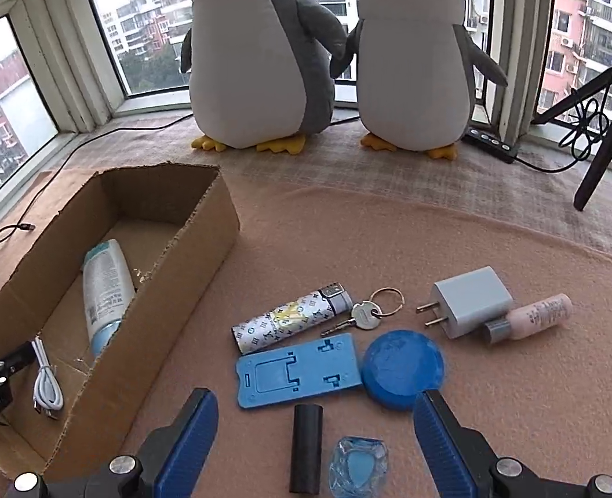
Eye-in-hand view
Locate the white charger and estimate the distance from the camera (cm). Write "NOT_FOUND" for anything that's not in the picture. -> 473,302, 21 cm
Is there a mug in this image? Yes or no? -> No.
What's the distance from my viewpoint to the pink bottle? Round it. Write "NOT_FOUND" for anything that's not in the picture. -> 20 cm.
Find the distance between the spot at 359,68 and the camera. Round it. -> 34 cm.
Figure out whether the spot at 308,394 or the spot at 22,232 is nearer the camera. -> The spot at 308,394.
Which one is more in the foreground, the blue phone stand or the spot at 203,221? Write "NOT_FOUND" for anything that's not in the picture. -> The blue phone stand.
